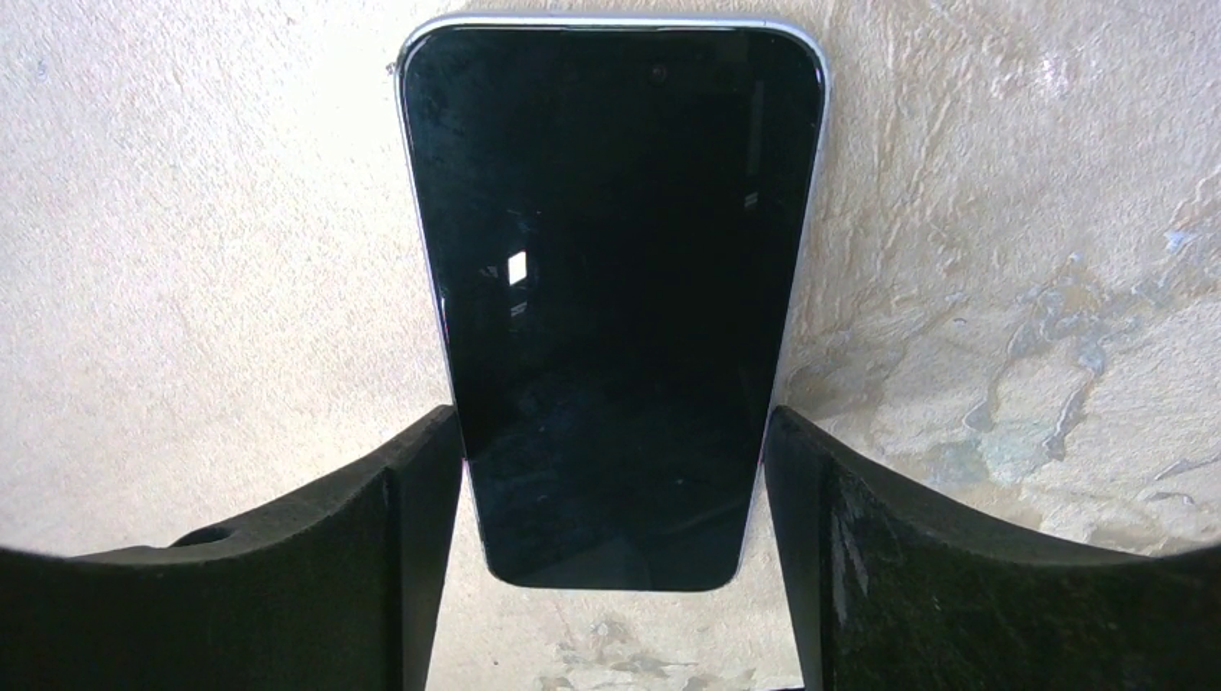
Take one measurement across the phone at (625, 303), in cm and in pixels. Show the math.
True size ≈ 7.0 cm
Endpoints: (436, 300), (787, 306)
Size in the image = √((787 − 436)² + (306 − 300)²) = 351 px
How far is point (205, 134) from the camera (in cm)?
12.5
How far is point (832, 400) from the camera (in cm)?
14.7
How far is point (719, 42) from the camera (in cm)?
10.0
